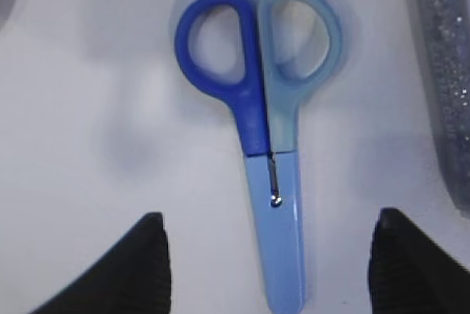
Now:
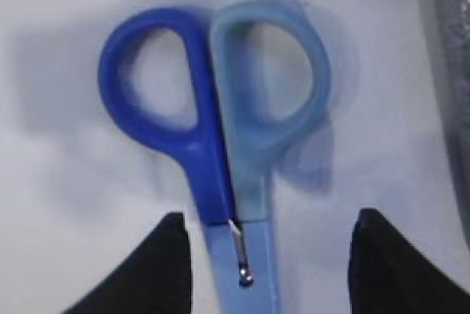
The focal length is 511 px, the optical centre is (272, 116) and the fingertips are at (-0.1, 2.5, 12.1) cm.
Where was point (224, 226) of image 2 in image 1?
[261, 157]
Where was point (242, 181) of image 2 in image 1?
[276, 120]
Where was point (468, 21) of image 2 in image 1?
out of view
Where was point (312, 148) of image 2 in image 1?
[327, 99]
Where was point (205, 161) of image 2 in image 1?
[249, 105]
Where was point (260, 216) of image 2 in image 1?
[289, 148]
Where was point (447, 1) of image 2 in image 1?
out of view
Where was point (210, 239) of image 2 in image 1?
[249, 168]
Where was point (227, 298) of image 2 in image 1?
[260, 217]
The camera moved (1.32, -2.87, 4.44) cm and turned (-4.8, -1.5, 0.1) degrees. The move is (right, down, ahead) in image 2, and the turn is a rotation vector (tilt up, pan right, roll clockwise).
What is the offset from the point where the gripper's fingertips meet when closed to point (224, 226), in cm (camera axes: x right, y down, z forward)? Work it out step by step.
Match in image 1: (261, 157)
Lens distortion: small
Without the rotation = (261, 157) rotated by (4.8, 1.5, -0.1) degrees = (274, 114)
Parallax in y = 114 - 226 = -112 px
Pixels from centre = 114 - 116 = -2 px
Depth = (focal length * move down - pixels from centre * move ahead) / parallax = (511 * (-2.87) - (-2) * 4.44) / (-112) = (-1466.57 - (-8.88)) / (-112) = -1457.69 / (-112) = 13.0 cm
Right of the camera = (x - centre x) * depth / focal length = (224 - 272) * 13.0 / 511 = -1.2 cm
Down from the camera = (y - centre y) * depth / focal length = (226 - 116) * 13.0 / 511 = 2.8 cm
From the fingertips = (right, down, depth) - fingertips = (-1.2, 2.8, 13.0) - (-0.1, 2.5, 12.1) = (-1.1, 0.3, 0.9) cm
If I closed now, would that point be between the fingertips? maybe
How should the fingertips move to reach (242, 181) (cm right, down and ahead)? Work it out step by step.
Match in image 1: (276, 120)
Lens distortion: small
Without the rotation = (276, 120) rotated by (4.8, 1.5, -0.1) degrees = (289, 77)
Parallax in y = 77 - 181 = -104 px
Pixels from centre = 77 - 116 = -39 px
Depth = (focal length * move down - pixels from centre * move ahead) / parallax = (511 * (-2.87) - (-39) * 4.44) / (-104) = (-1466.57 - (-173.16)) / (-104) = -1293.41 / (-104) = 12.4 cm
Right of the camera = (x - centre x) * depth / focal length = (242 - 272) * 12.4 / 511 = -0.7 cm
Down from the camera = (y - centre y) * depth / focal length = (181 - 116) * 12.4 / 511 = 1.6 cm
From the fingertips = (right, down, depth) - fingertips = (-0.7, 1.6, 12.4) - (-0.1, 2.5, 12.1) = (-0.6, -0.9, 0.3) cm
If I closed now, would that point be between the fingertips? maybe
